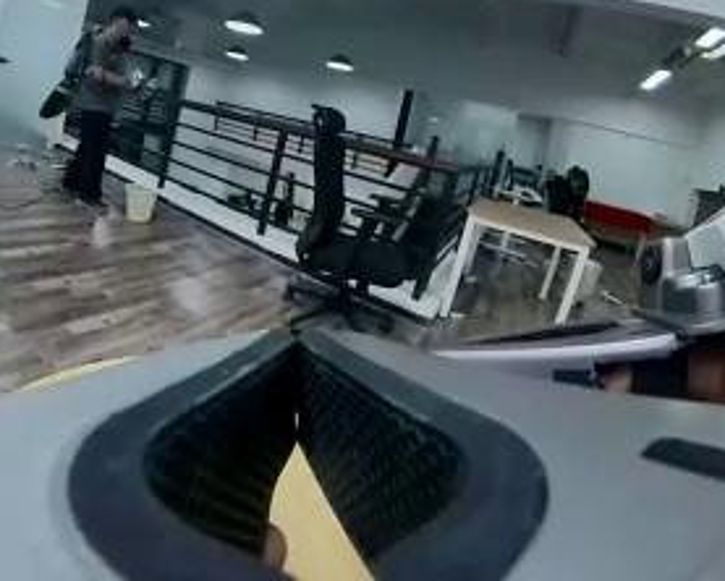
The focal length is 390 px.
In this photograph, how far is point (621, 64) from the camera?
3.977m

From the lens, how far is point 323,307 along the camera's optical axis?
90.26 inches

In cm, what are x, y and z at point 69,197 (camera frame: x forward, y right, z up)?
(266.6, -239.1, 60.0)

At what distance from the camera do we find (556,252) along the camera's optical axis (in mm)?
3544

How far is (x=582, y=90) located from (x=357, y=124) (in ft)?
9.436

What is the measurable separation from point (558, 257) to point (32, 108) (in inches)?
230.33

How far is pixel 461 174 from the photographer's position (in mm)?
2577

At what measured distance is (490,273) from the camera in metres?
4.006

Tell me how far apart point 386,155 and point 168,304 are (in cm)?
160.8

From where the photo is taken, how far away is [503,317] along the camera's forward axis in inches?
119.34

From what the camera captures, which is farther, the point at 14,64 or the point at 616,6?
the point at 14,64

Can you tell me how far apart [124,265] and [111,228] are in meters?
0.586

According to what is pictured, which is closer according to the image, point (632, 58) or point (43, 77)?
point (43, 77)

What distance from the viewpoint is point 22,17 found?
101.01 inches

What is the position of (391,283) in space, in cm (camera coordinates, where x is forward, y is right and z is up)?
(209.3, 14.7, 3.1)

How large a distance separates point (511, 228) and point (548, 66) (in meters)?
3.152

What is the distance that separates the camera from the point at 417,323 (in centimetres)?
264.3

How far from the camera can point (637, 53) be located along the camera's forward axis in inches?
151.95

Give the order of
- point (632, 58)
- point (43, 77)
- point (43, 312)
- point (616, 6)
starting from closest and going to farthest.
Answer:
point (43, 312) → point (616, 6) → point (43, 77) → point (632, 58)

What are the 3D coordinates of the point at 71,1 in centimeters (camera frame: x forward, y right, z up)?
(297.6, -344.7, 317.2)

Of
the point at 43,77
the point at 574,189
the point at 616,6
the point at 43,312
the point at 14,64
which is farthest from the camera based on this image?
the point at 574,189

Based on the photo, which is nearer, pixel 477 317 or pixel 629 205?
pixel 477 317

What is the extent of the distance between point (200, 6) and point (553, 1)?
4399mm
